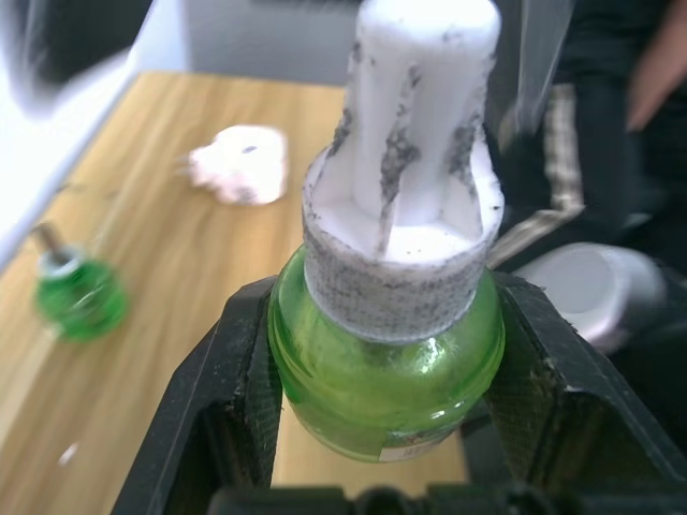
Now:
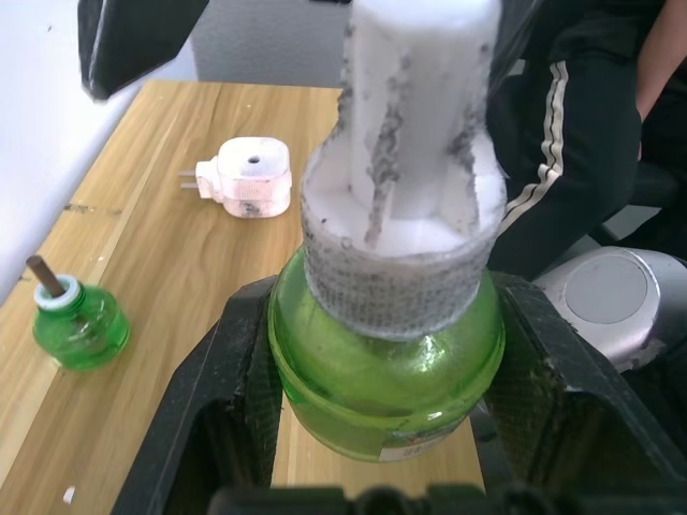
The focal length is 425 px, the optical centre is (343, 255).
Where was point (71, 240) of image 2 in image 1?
[68, 218]
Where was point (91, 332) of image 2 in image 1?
[90, 303]
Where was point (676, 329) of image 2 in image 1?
[640, 320]
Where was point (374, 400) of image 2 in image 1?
moved
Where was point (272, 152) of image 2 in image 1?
[268, 142]
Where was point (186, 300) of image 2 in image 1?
[181, 279]
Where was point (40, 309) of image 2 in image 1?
[40, 280]
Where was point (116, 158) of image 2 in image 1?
[113, 141]
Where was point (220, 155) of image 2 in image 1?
[216, 142]
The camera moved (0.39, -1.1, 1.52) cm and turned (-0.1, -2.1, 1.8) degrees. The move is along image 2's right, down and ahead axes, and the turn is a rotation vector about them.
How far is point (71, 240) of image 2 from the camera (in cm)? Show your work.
Match in image 1: (68, 218)
Lens distortion: small
Without the rotation = (68, 218) rotated by (0.1, 2.1, -1.8) degrees = (89, 226)
Shift in x = 89 - 71 = 18 px
Pixels from centre = 89 - 343 = -254 px
Depth = (focal length * move right - pixels from centre * move ahead) / shift = (425 * 0.39 - (-254) * 1.52) / 18 = (165.75 - (-386.08)) / 18 = 551.83 / 18 = 30.7 cm
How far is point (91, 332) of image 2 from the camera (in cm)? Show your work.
Match in image 1: (90, 303)
Lens distortion: small
Without the rotation = (90, 303) rotated by (0.1, 2.1, -1.8) degrees = (112, 309)
Shift in y = 309 - 332 = -23 px
Pixels from centre = 309 - 255 = 54 px
Depth = (focal length * move down - pixels from centre * move ahead) / shift = (425 * (-1.1) - 54 * 1.52) / (-23) = (-467.5 - 82.08) / (-23) = -549.58 / (-23) = 23.9 cm
